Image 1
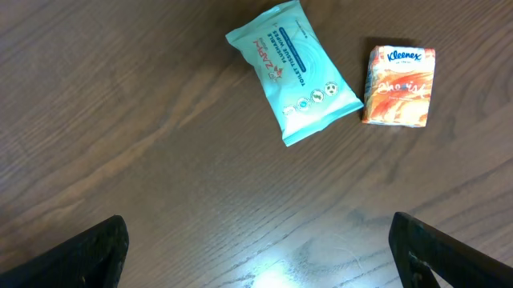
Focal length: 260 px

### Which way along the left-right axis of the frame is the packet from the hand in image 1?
right

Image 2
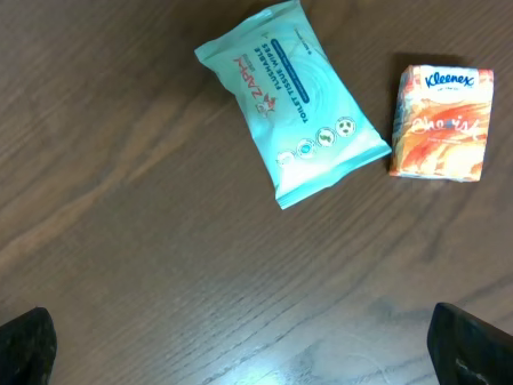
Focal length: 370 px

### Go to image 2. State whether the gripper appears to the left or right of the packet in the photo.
left

